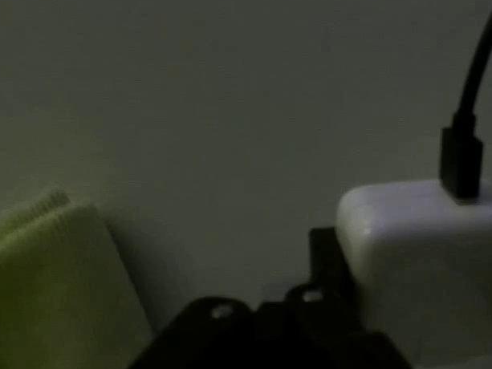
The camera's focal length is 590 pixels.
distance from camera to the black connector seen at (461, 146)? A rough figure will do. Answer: 14 cm
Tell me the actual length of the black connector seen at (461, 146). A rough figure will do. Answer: 2 cm
